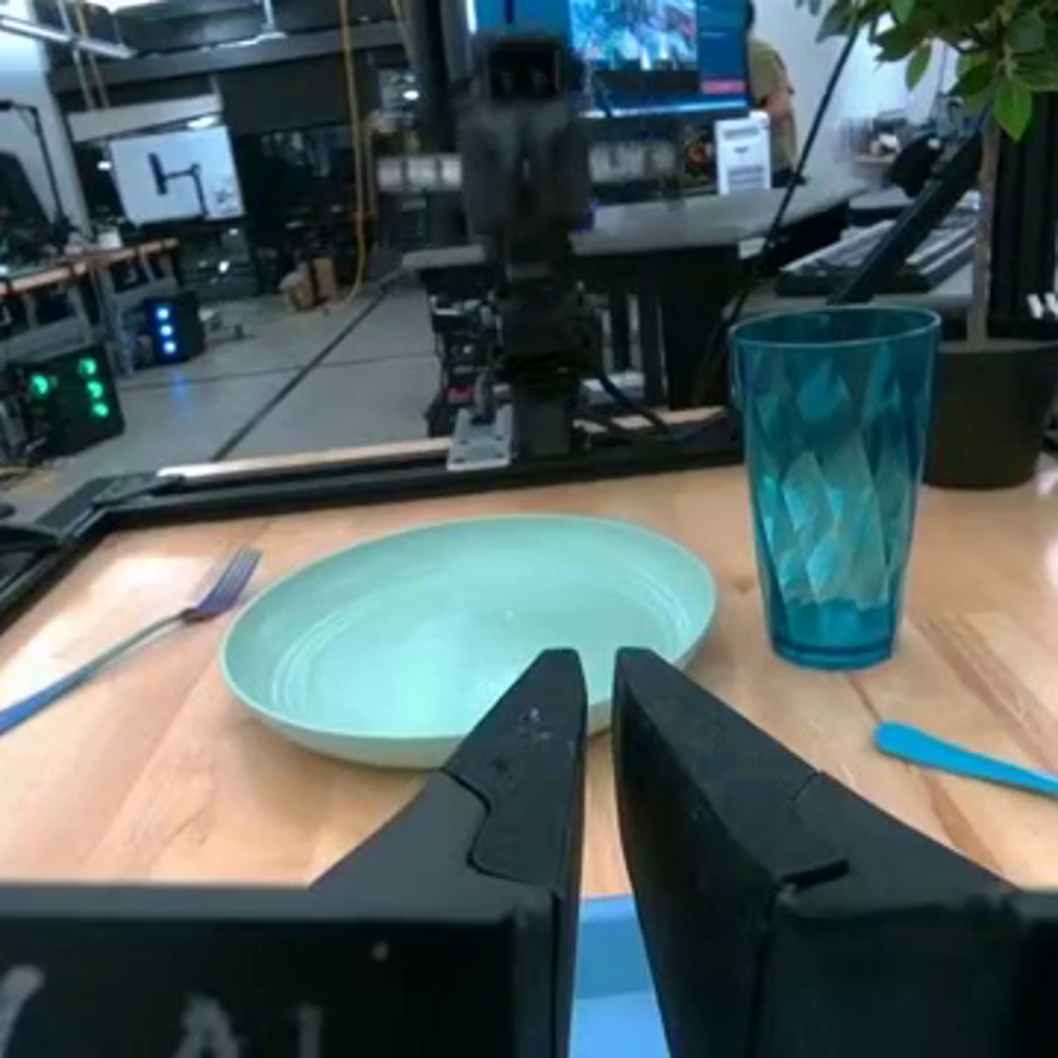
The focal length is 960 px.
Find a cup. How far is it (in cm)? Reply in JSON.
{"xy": [833, 365], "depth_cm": 38.4}
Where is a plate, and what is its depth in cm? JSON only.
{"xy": [383, 645], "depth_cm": 51.4}
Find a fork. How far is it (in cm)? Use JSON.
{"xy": [239, 571], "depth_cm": 63.8}
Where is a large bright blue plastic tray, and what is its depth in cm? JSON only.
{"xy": [609, 953], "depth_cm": 29.2}
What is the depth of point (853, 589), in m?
0.426
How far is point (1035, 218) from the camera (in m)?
0.636
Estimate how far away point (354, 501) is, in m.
0.751
